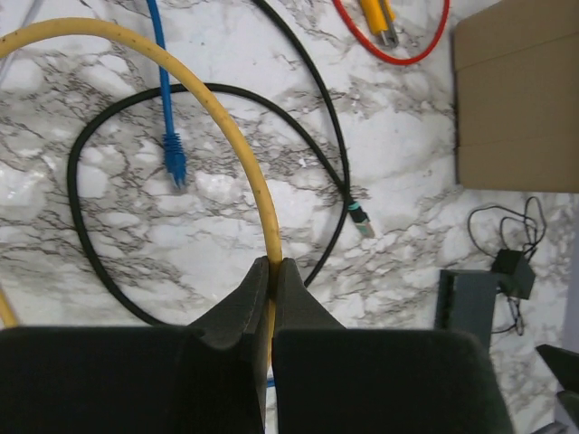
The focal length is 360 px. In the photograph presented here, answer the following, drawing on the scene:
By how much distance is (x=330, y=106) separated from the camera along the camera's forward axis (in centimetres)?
32.4

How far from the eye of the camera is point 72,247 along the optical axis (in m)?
0.231

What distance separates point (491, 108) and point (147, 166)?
366mm

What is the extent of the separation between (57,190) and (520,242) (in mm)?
617

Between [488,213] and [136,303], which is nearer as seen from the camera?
[136,303]

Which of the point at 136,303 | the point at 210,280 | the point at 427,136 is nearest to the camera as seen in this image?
the point at 136,303

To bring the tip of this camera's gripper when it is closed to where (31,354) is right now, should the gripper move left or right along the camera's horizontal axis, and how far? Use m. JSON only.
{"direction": "left", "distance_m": 0.018}

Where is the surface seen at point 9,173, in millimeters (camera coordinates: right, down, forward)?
(-170, -29, 210)

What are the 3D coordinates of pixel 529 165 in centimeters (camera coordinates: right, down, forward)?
(24.8, -5.9, 36.7)

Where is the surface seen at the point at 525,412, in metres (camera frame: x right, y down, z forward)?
(0.410, 0.337, 0.617)

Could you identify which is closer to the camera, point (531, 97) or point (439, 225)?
point (531, 97)

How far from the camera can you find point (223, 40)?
275mm

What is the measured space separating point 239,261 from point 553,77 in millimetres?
342

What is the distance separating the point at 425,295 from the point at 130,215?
350mm

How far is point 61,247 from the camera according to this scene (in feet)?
0.746

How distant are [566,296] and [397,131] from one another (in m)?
0.561

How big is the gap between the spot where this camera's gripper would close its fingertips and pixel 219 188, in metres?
0.150

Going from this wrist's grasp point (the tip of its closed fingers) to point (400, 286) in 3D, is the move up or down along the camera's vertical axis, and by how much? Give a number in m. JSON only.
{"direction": "down", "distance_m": 0.056}

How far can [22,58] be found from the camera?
0.210 metres

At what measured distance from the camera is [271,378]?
5.0cm

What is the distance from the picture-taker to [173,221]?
0.869ft

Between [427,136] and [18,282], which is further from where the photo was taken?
[427,136]

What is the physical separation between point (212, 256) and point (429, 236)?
275 millimetres

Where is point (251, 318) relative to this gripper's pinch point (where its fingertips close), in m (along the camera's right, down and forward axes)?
(-0.003, 0.004, -0.065)

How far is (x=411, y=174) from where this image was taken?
40.6 centimetres

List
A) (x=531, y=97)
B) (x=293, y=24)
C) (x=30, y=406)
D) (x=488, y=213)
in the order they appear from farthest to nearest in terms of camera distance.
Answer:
(x=488, y=213), (x=531, y=97), (x=293, y=24), (x=30, y=406)

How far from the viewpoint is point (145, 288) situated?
0.258m
